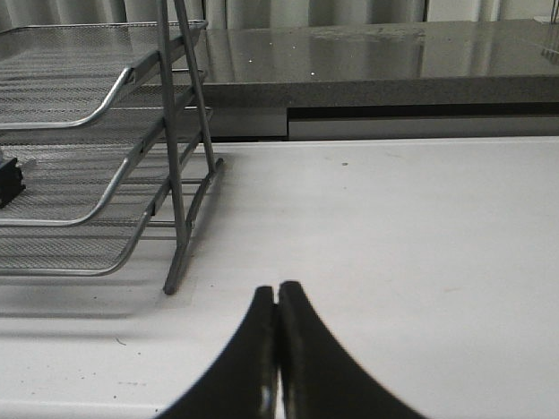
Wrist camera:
Estimate the distance between the camera and the spot at pixel x=44, y=287.
Options: 19cm | 40cm | 85cm
-> 40cm
I need the actual distance from the spot at pixel x=44, y=287 to the spot at pixel x=74, y=303, not the on-screen one.
Options: 2cm | 4cm
-> 4cm
Tell me the depth offset from the spot at pixel x=286, y=393 to the spot at pixel x=74, y=303.
Options: 29cm | 19cm
-> 29cm
Is the separation between the spot at pixel x=73, y=378 and the camera under 13cm?
Options: Yes | No
-> No
how far between the spot at pixel x=115, y=397 and the spot at pixel x=286, y=393
Options: 25cm | 54cm
-> 25cm
Guess how far the spot at pixel x=353, y=287 is from the lens.
Options: 39cm | 23cm | 14cm
-> 39cm
